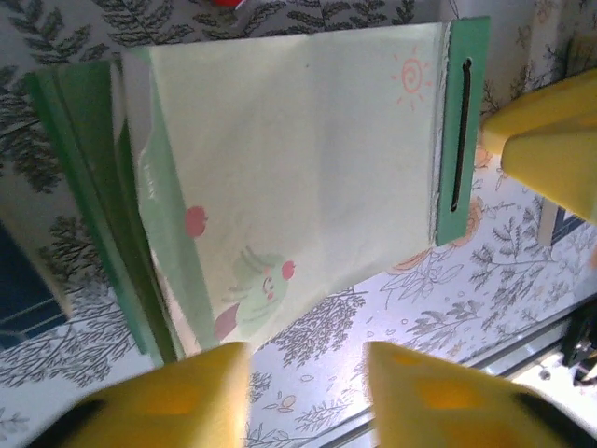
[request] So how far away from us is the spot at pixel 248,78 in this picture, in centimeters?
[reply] Approximately 9.2 cm
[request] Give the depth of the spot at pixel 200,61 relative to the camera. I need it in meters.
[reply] Approximately 0.083 m
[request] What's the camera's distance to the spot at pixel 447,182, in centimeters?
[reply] Approximately 15.3 cm
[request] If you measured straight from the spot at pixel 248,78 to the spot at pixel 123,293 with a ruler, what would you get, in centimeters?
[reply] Approximately 7.3 cm
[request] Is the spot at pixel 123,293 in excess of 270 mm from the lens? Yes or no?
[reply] No
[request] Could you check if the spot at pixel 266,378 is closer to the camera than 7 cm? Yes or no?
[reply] No
